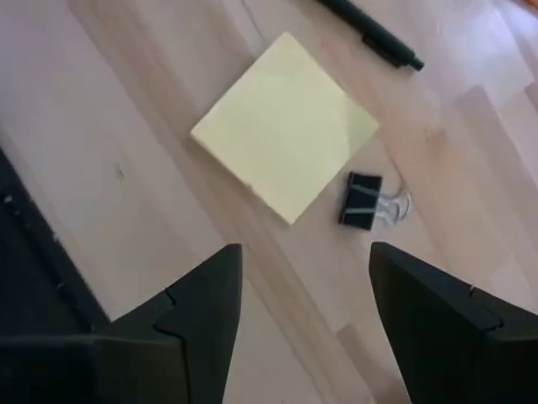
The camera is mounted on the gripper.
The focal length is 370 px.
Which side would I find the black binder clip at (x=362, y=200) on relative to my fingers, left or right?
Right
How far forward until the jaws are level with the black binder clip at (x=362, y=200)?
Approx. 4.2 inches
